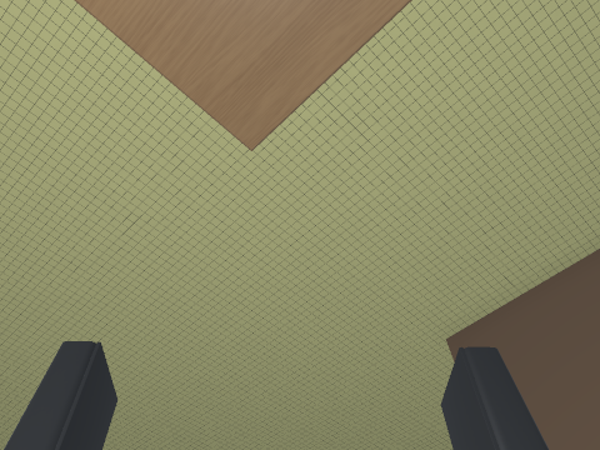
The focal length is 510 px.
Operator: What's the range from the camera to the spot at column 525, row 226 in metres? Number only.
Robot: 1.39
Operator: How far back from the lens is the spot at column 141, row 259 in metres? Number only.
Robot: 1.39
Operator: From where the camera sits, does the spot at column 553, row 375 lie nearer than the spot at column 594, row 65? Return a boolean.
Robot: False
Operator: What's the distance to the spot at column 530, row 370 from the camera position in metres? Number only.
Robot: 1.37
Operator: What's the distance between the spot at column 553, row 375 and the spot at column 141, row 259 in metres? Number only.
Robot: 1.13
Operator: How far off is the spot at column 139, row 283 from whoever took this picture in metres? Number only.
Robot: 1.44
Operator: Is it more than 0.8 m from the camera to the spot at column 350, row 243? Return a boolean.
Robot: True
